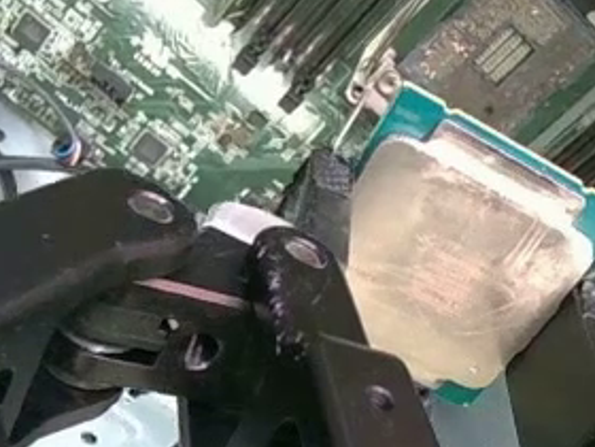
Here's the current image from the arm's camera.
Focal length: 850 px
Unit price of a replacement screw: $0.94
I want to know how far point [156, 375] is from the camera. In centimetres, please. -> Estimated at 10.6 cm.
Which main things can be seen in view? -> processor, black gripper, circuit board, cable
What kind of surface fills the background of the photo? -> The background is a green circuit board with chips and slots on it.
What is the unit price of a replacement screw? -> $0.94
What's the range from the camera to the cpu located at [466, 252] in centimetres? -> The cpu located at [466, 252] sits about 14.1 cm away.
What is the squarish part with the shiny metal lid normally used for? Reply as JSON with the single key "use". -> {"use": "running a computer's instructions and calculations"}
